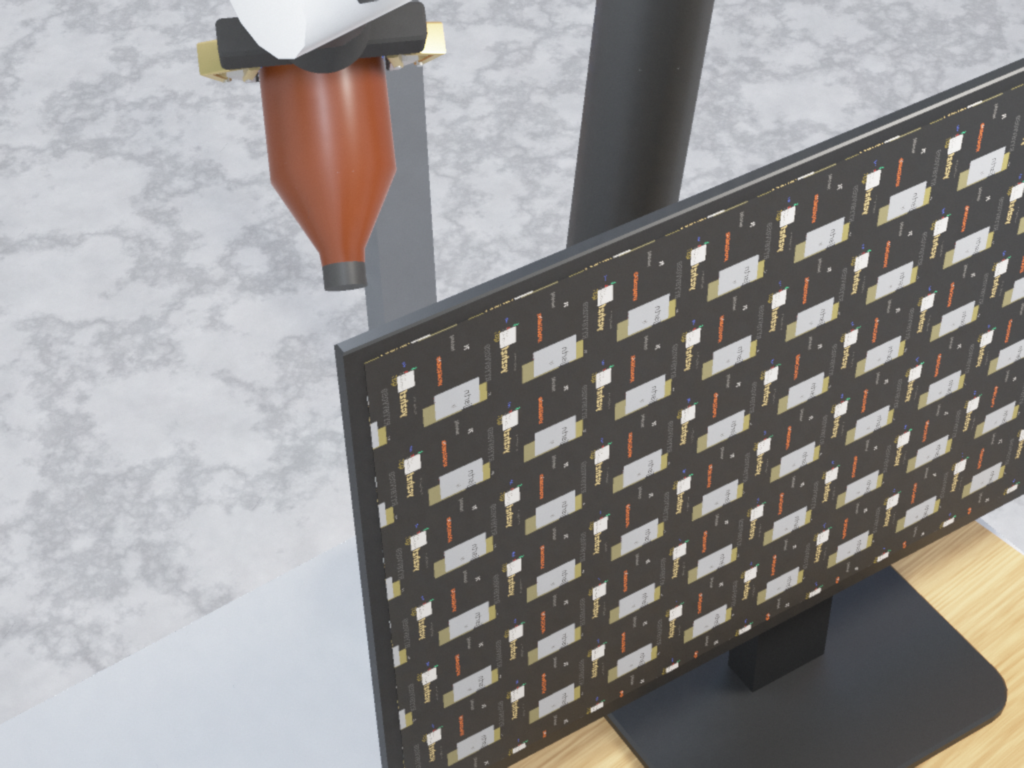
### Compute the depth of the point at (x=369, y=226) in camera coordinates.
131.9 centimeters

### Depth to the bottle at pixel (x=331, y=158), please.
128.7 centimeters

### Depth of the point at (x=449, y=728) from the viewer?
98.2 centimeters

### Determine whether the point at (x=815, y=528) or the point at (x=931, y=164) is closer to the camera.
The point at (x=931, y=164)

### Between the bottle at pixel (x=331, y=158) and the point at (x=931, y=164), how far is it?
49.4 centimeters

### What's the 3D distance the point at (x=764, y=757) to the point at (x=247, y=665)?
32.4 centimeters

